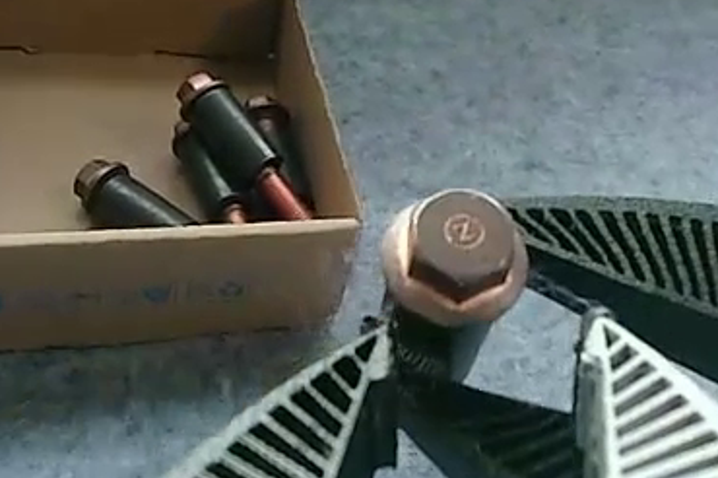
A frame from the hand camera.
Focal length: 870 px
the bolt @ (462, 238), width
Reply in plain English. The width across the bolt @ (462, 238) works out to 1.5cm.
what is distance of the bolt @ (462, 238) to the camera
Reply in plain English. The scene depth at the bolt @ (462, 238) is 12.1cm.
